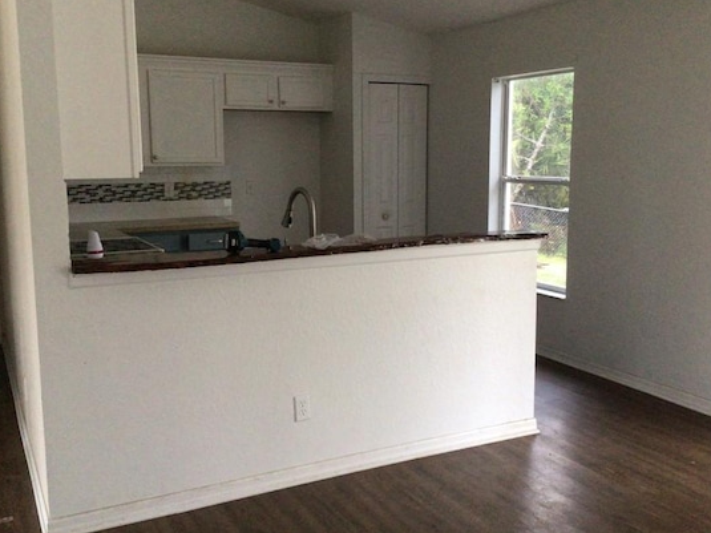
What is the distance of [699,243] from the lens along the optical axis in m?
3.90

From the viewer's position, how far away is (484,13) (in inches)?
195

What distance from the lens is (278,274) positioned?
305 centimetres

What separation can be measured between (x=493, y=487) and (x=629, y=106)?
2334 mm

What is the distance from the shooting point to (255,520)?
2.87 metres

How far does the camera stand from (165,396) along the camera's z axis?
2.90m

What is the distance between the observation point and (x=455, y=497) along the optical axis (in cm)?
304

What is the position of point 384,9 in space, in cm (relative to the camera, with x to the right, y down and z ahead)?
(20, -178, 520)

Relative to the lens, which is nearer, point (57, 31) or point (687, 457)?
point (57, 31)

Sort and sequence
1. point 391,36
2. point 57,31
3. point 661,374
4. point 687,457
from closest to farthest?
point 57,31 < point 687,457 < point 661,374 < point 391,36

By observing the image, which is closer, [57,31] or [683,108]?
[57,31]

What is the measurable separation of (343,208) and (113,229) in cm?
168

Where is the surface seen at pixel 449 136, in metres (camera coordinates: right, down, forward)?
(0.71, -0.98, 5.63)

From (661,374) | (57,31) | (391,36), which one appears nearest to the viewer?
(57,31)

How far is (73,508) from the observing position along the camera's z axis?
110 inches

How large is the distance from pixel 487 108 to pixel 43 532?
3812mm

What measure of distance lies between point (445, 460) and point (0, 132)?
2.74 meters

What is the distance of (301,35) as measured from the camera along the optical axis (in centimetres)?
583

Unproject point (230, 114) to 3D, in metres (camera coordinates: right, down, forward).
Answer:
(-0.94, -1.15, 5.69)

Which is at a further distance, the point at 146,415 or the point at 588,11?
the point at 588,11

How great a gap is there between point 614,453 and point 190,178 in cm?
362

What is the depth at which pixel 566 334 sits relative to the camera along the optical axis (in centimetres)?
484

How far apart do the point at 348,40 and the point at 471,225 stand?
1614mm
